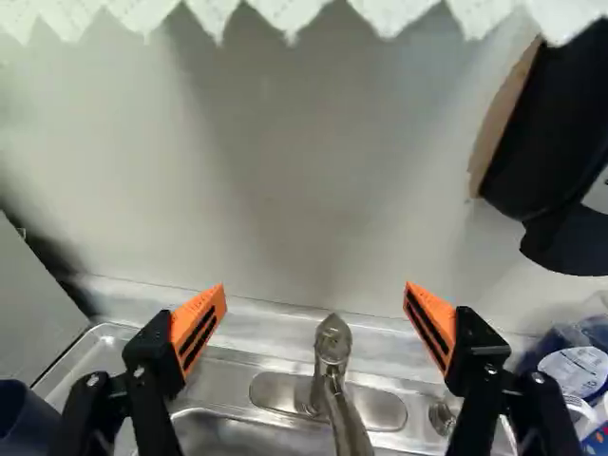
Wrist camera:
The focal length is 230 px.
What is the direct line distance between the faucet near (332, 351) and pixel (100, 287), in cm?
=> I'd say 49.5 centimetres.
Is pixel (104, 386) located more distant from the camera compared to the faucet near (332, 351)? (Y/N)
=> N
In this photo, does pixel (365, 344) lie less than 60 centimetres from the point the shot was taken from? (Y/N)
=> Y
Not the pixel distance, the real one: how far is pixel (218, 259) from pixel (412, 370), in cm?
=> Roughly 41.0 centimetres.
Depth to pixel (441, 49), please. Answer in cm.
=> About 19.7 centimetres.
What depth would a depth sensor at the camera report for pixel (412, 370), in cm?
=> Pixel (412, 370) sits about 42.2 centimetres away.
Looking at this photo, what's the depth of pixel (218, 259), in cm?
=> The camera is 39.2 centimetres from pixel (218, 259).
